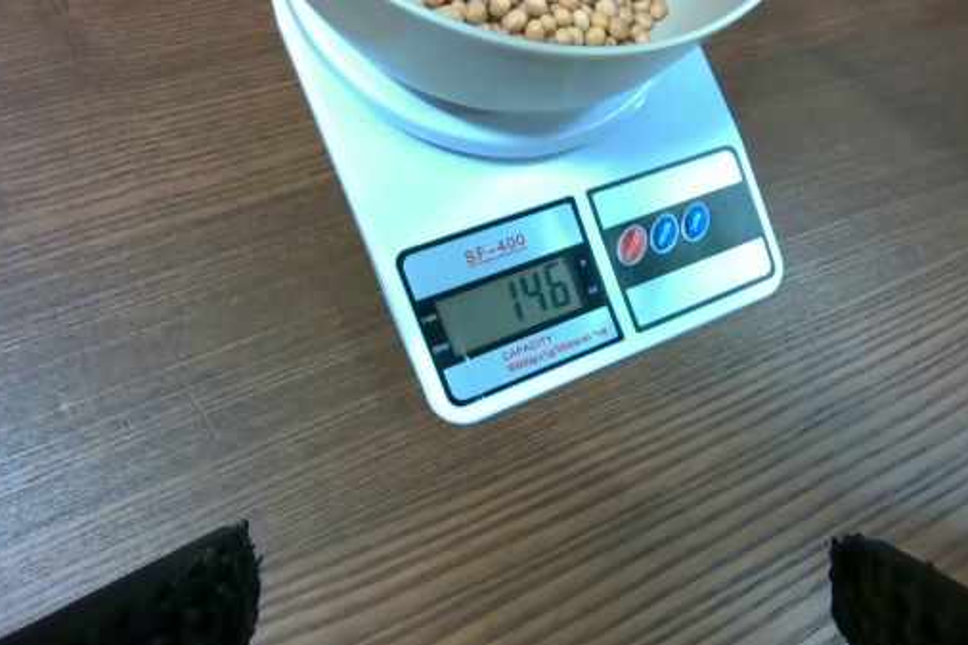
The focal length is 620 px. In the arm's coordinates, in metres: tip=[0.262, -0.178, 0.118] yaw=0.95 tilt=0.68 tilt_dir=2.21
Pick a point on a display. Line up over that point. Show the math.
Display: pixel (527, 297)
Spot straight below the gripper: (470, 505)
Gap right in the image ≈ 0.016 m
Gap up in the image ≈ 0.073 m
Image right, in the arm's axes = (cos(yaw), sin(yaw)) = (cos(0.95), sin(0.95)) = (0.582, 0.813)
Image up, in the arm's axes = (-sin(yaw), cos(yaw)) = (-0.813, 0.582)
Move = gap right × image right + gap up × image up = 0.016 × (0.582, 0.813) + 0.073 × (-0.813, 0.582) = (-0.050, 0.055) m
Goal = tip + move = (0.262, -0.178) + (-0.050, 0.055) = (0.212, -0.123) m
Length of the move = √((-0.050)² + 0.055²) = 0.074 m
Already lined up (within 0.02 m)? 0.074 ≥ 0.02, so no
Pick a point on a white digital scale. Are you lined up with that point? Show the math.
White digital scale: pixel (572, 240)
Spot straight below the gripper: (470, 505)
Gap right in the image ≈ 0.032 m
Gap up in the image ≈ 0.094 m
Image right, in the arm's axes = (cos(yaw), sin(yaw)) = (cos(0.95), sin(0.95)) = (0.582, 0.813)
Image up, in the arm's axes = (-sin(yaw), cos(yaw)) = (-0.813, 0.582)
Move = gap right × image right + gap up × image up = 0.032 × (0.582, 0.813) + 0.094 × (-0.813, 0.582) = (-0.058, 0.081) m
Goal = tip + move = (0.262, -0.178) + (-0.058, 0.081) = (0.204, -0.097) m
Length of the move = √((-0.058)² + 0.081²) = 0.100 m
Lined up (within 0.02 m)? 0.100 ≥ 0.02, so no
